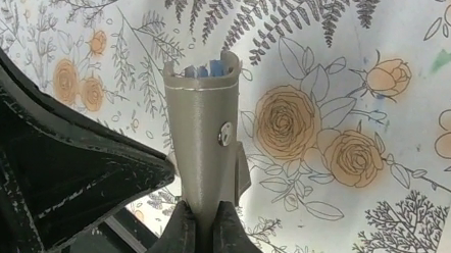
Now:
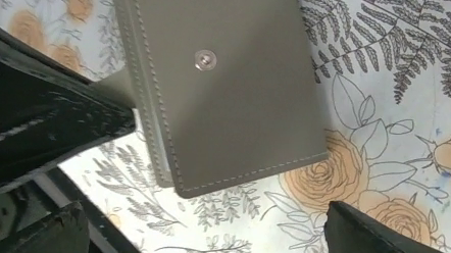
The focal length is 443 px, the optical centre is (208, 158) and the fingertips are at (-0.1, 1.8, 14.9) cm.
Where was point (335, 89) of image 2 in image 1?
[281, 50]
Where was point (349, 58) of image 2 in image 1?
[287, 21]
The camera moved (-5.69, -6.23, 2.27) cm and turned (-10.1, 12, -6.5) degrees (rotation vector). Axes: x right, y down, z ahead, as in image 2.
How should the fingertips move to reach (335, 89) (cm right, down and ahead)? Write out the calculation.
In image 1: (281, 50)
Lens distortion: small
With the camera's turn undone = (281, 50) rotated by (10.1, -12, 6.5) degrees = (206, -31)
Parallax in x = 206 - 335 = -129 px
Pixels from centre = 206 - 208 = -2 px
Depth = (focal length · move right - pixels from centre · move ahead) / parallax = (443 · (-5.69) - (-2) · 2.27) / (-129) = (-2520.67 - (-4.54)) / (-129) = -2516.13 / (-129) = 19.5 cm
Right of the camera = (x - centre x) · depth / focal length = (335 - 208) · 19.5 / 443 = 5.6 cm
Down from the camera = (y - centre y) · depth / focal length = (89 - 158) · 19.5 / 443 = -3.0 cm
From the fingertips = (right, down, depth) - fingertips = (5.6, -3.0, 19.5) - (-0.1, 1.8, 14.9) = (5.7, -4.8, 4.6) cm
Would the fingertips close on that exact spot? no
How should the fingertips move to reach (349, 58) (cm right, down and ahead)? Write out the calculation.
In image 1: (287, 21)
Lens distortion: small
With the camera's turn undone = (287, 21) rotated by (10.1, -12, 6.5) degrees = (216, -61)
Parallax in x = 216 - 349 = -133 px
Pixels from centre = 216 - 208 = 8 px
Depth = (focal length · move right - pixels from centre · move ahead) / parallax = (443 · (-5.69) - 8 · 2.27) / (-133) = (-2520.67 - 18.16) / (-133) = -2538.83 / (-133) = 19.1 cm
Right of the camera = (x - centre x) · depth / focal length = (349 - 208) · 19.1 / 443 = 6.1 cm
Down from the camera = (y - centre y) · depth / focal length = (58 - 158) · 19.1 / 443 = -4.3 cm
From the fingertips = (right, down, depth) - fingertips = (6.1, -4.3, 19.1) - (-0.1, 1.8, 14.9) = (6.2, -6.1, 4.2) cm
Would the fingertips close on that exact spot? no
